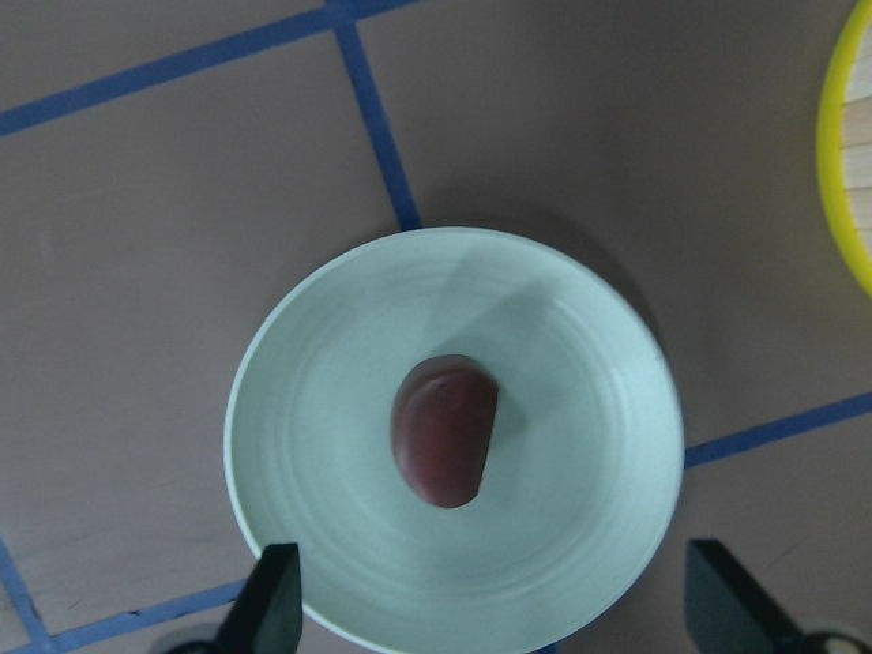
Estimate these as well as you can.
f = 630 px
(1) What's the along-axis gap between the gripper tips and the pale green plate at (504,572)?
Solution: The pale green plate at (504,572): 139 mm.
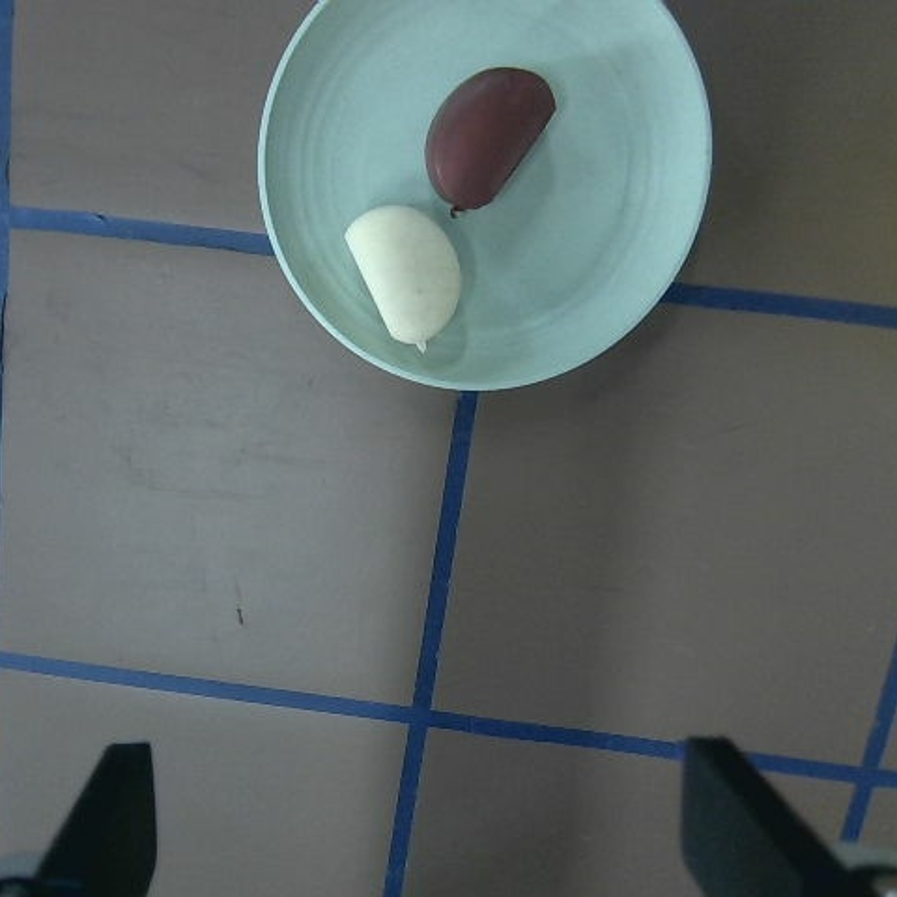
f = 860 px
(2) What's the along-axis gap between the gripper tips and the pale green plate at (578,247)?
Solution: The pale green plate at (578,247): 260 mm.
